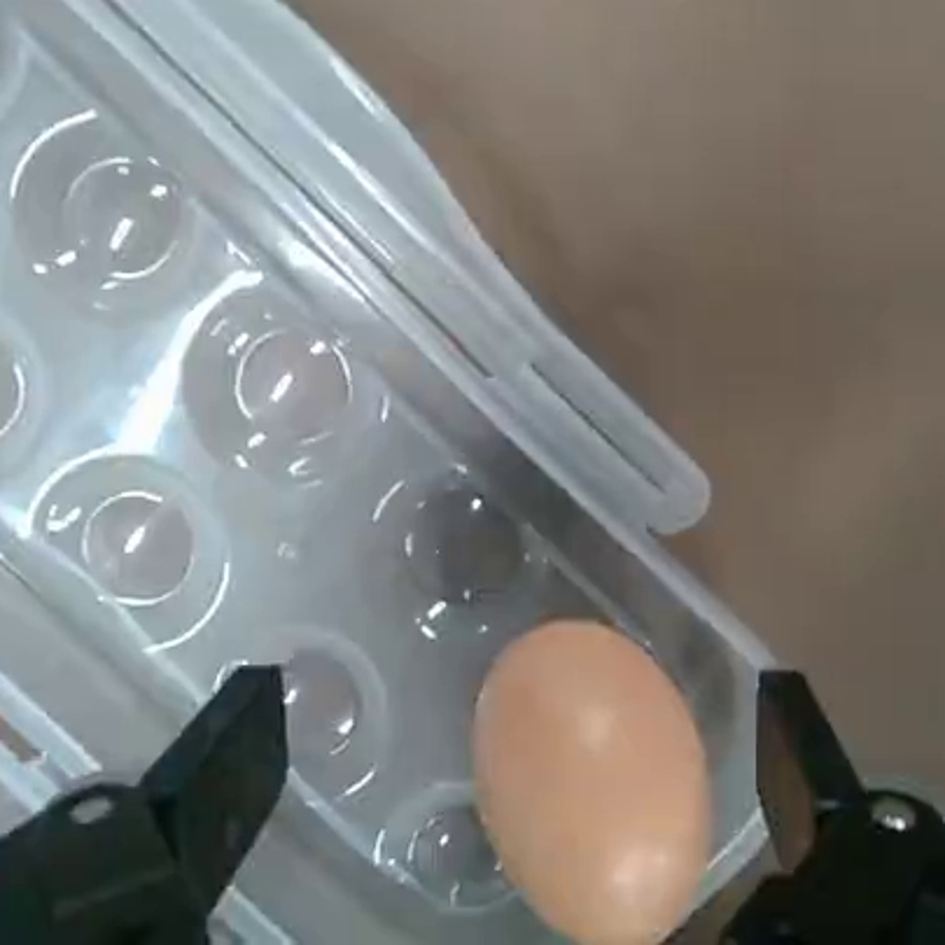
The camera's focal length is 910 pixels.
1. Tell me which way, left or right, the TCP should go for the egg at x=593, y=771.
right
